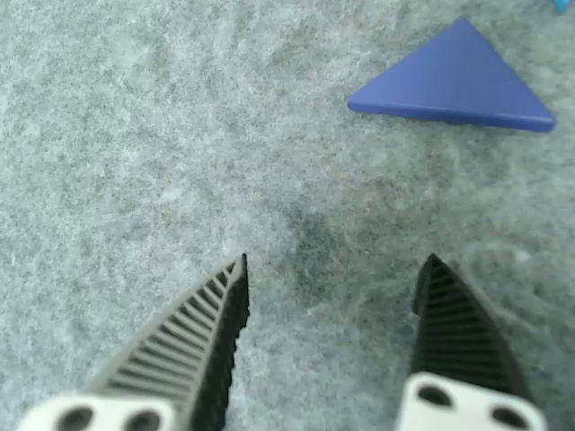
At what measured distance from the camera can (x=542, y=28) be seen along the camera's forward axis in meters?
0.128

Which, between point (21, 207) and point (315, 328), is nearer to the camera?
point (315, 328)

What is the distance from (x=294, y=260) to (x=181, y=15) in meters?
0.114

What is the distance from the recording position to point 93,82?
0.592ft

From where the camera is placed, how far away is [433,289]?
111mm

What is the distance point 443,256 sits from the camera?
0.424 feet

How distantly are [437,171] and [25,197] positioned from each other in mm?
175

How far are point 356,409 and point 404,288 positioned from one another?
0.042 meters

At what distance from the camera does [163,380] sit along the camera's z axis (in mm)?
79

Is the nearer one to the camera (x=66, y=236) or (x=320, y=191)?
(x=320, y=191)

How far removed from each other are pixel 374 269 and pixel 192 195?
7.5 centimetres

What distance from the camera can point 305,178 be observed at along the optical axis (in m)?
0.146

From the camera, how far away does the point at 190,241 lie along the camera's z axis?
0.514 ft

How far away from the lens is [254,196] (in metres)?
0.151

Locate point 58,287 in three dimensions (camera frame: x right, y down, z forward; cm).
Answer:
(-9.7, 3.0, 17.3)

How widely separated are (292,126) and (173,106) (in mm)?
52

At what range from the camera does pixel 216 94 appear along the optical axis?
0.529 feet

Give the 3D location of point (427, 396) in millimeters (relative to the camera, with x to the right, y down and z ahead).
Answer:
(27, 34, 77)

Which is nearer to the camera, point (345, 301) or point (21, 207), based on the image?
point (345, 301)

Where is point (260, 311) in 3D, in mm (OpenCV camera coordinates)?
(-9, 33, 144)
